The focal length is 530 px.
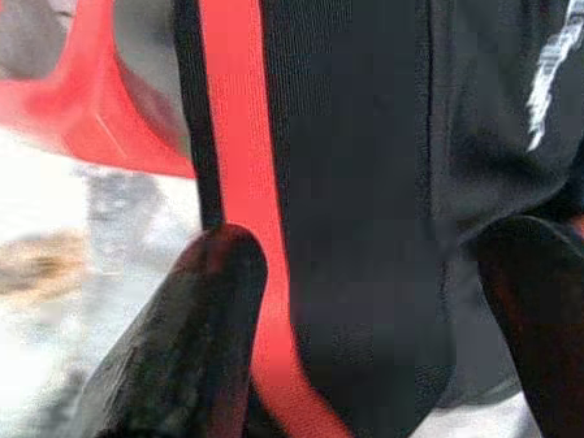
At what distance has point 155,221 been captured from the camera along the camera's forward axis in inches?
35.19

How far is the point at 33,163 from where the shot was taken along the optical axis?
751 millimetres

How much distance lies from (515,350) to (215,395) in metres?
0.054

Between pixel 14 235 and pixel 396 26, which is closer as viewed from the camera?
pixel 396 26

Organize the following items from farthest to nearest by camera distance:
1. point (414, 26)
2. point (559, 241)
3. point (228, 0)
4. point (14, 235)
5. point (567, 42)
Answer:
point (14, 235)
point (567, 42)
point (414, 26)
point (228, 0)
point (559, 241)

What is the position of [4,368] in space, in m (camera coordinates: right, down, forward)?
(-0.447, 0.232, 0.818)

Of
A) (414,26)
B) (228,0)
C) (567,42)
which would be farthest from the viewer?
(567,42)

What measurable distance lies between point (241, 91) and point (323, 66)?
2.2 cm

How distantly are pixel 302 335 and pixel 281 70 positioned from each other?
0.211 feet

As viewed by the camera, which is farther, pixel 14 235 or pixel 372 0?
pixel 14 235

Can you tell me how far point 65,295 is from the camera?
32.99 inches

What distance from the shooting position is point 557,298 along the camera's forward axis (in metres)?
0.076

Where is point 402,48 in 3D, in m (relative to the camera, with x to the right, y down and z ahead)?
(0.029, -0.045, 0.140)

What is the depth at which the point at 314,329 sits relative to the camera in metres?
0.134

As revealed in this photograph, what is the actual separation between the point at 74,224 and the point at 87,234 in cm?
2.8

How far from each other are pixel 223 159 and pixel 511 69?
0.393ft

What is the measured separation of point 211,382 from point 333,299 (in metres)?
0.079

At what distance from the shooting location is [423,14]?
0.141m

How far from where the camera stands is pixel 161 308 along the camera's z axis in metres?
0.069

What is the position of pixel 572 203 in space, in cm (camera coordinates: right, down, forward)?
(13.7, -0.8, 25.7)

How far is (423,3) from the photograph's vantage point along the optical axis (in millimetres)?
140

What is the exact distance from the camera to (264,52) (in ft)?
0.391

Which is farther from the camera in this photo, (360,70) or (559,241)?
(360,70)
